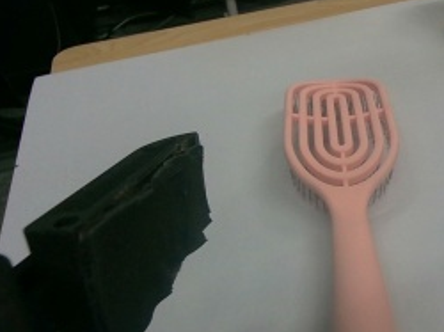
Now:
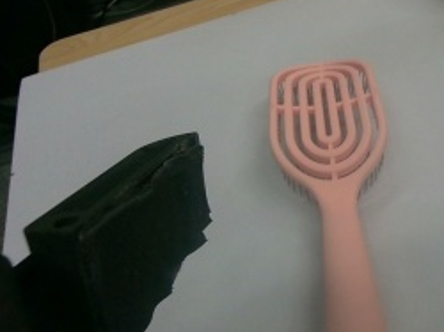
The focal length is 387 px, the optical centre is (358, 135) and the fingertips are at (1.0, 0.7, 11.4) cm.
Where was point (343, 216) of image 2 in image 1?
[354, 221]
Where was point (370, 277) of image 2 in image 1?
[379, 280]
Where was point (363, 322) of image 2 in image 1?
[373, 321]
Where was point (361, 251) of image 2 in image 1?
[370, 255]
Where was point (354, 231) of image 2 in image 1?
[364, 236]
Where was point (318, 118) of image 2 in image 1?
[332, 128]
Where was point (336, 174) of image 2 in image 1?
[347, 182]
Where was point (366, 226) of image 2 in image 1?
[375, 234]
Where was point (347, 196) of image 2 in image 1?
[357, 202]
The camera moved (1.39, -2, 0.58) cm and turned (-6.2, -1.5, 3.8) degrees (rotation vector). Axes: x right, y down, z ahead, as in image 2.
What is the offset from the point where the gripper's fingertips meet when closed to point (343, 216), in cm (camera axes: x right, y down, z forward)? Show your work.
Match in image 1: (354, 221)
Lens distortion: small
Corrected for the turn = (354, 221) rotated by (6.2, 1.5, -3.8) degrees = (368, 178)
Disparity in y = 178 − 216 = -38 px
Pixels from centre = 178 − 135 = 43 px
Depth = (focal length × move down − pixels from centre × move ahead) / disparity = (387 × (-2) − 43 × 0.58) / (-38) = (-774 − 24.94) / (-38) = -798.94 / (-38) = 21.0 cm
Right of the camera = (x − centre x) × depth / focal length = (343 − 358) × 21.0 / 387 = -0.8 cm
Down from the camera = (y − centre y) × depth / focal length = (216 − 135) × 21.0 / 387 = 4.4 cm
From the fingertips = (right, down, depth) − fingertips = (-0.8, 4.4, 21.0) − (1.0, 0.7, 11.4) = (-1.8, 3.7, 9.6) cm
Between the fingers? no
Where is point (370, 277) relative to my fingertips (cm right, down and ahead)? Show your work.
Match in image 1: (379, 280)
Lens distortion: small
Corrected for the turn = (379, 280) rotated by (6.2, 1.5, -3.8) degrees = (396, 232)
Disparity in y = 232 − 277 = -45 px
Pixels from centre = 232 − 135 = 97 px
Depth = (focal length × move down − pixels from centre × move ahead) / disparity = (387 × (-2) − 97 × 0.58) / (-45) = (-774 − 56.26) / (-45) = -830.26 / (-45) = 18.5 cm
Right of the camera = (x − centre x) × depth / focal length = (370 − 358) × 18.5 / 387 = 0.6 cm
Down from the camera = (y − centre y) × depth / focal length = (277 − 135) × 18.5 / 387 = 6.8 cm
From the fingertips = (right, down, depth) − fingertips = (0.6, 6.8, 18.5) − (1.0, 0.7, 11.4) = (-0.4, 6.1, 7.1) cm
Between the fingers? no
